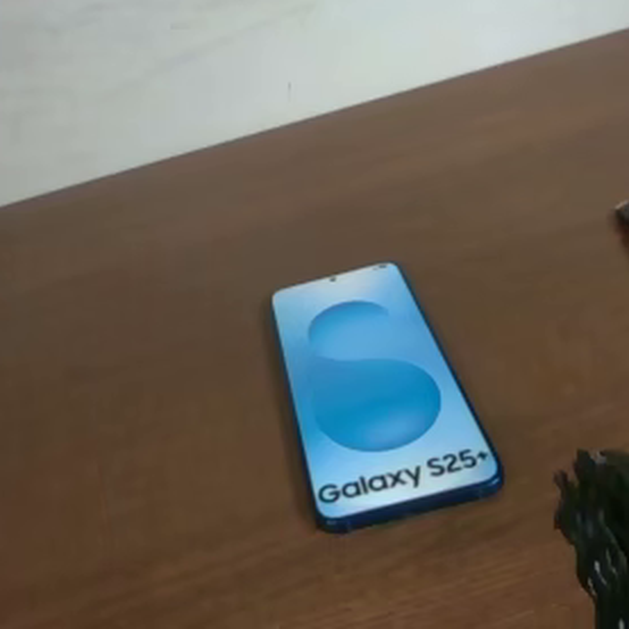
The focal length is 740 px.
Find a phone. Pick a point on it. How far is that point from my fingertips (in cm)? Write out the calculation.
Where the fingertips would meet: pixel (237, 483), depth ≈ 9.5 cm
Phone: pixel (403, 459), depth ≈ 29.9 cm
Ahead = object depth - fingertip depth = 29.9 - 9.5 = 20.4 cm
Right of the fingertips ≈ 6.5 cm
Down from the fingertips ≈ 6.3 cm
Total distance = √(ahead² + right² + down²) = √(20.4² + 6.5² + 6.3²) = 22.3 cm
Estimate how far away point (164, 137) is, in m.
0.631
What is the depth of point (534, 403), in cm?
31.8
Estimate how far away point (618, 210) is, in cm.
42.0
